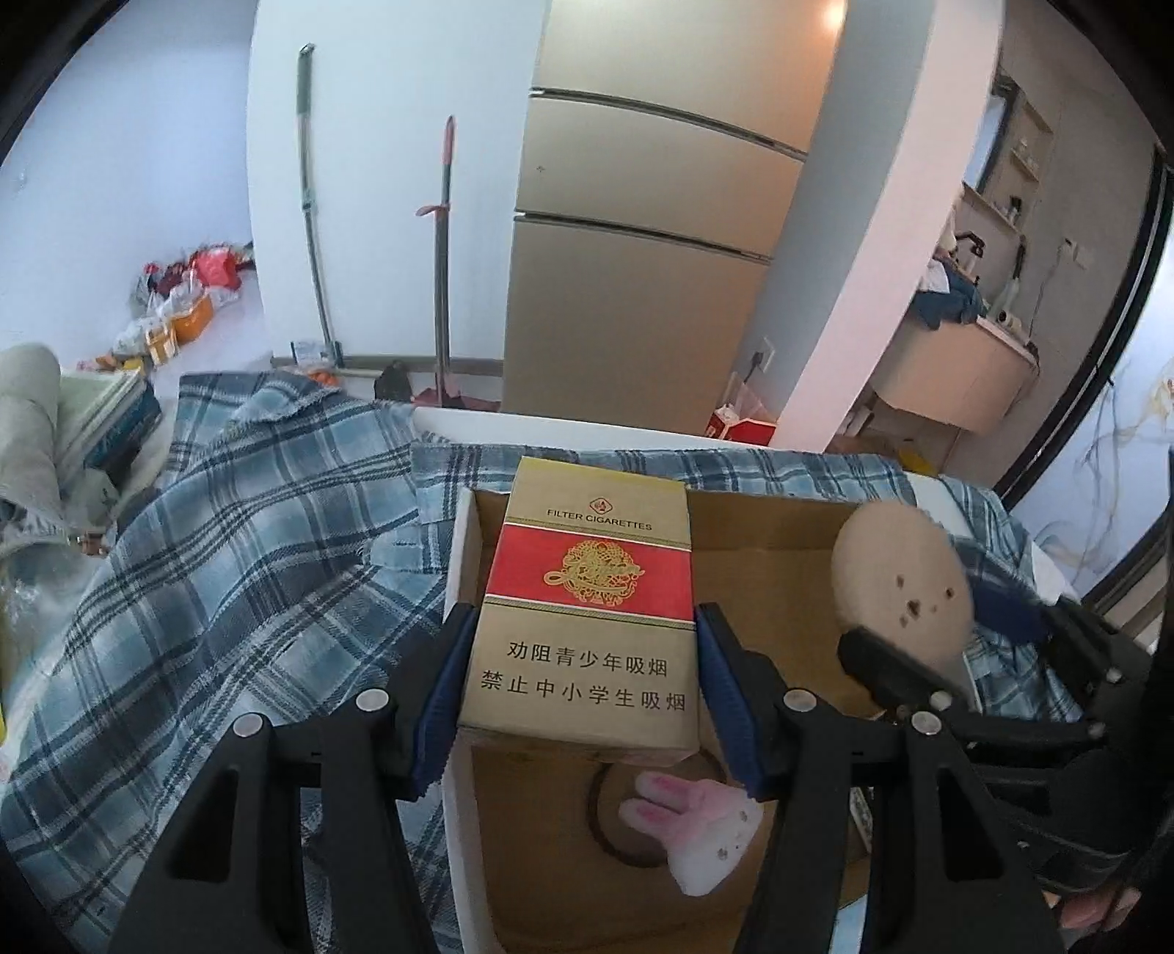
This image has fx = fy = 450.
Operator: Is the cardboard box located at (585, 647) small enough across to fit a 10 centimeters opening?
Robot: yes
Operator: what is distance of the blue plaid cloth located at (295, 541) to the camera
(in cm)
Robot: roughly 17 centimeters
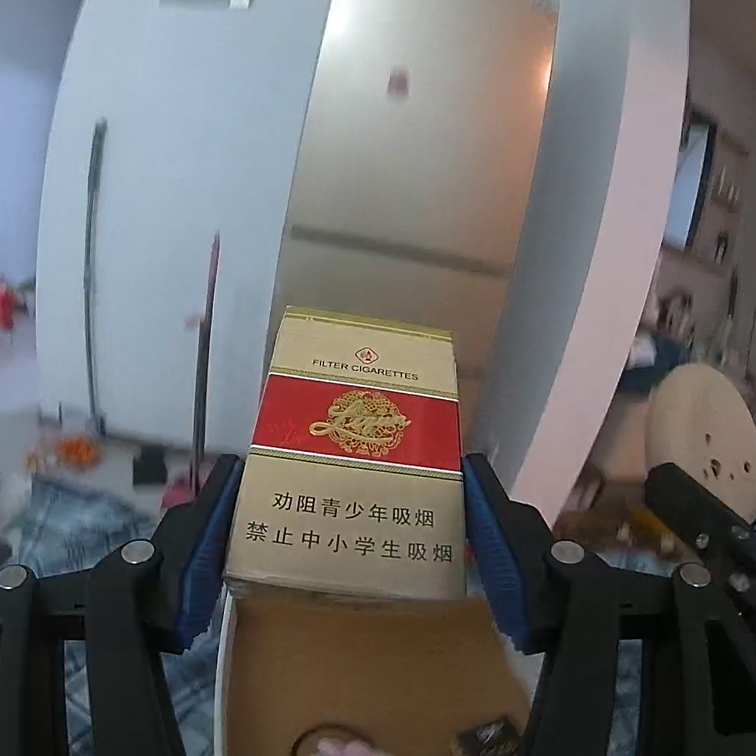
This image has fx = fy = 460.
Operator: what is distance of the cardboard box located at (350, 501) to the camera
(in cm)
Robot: roughly 10 centimeters
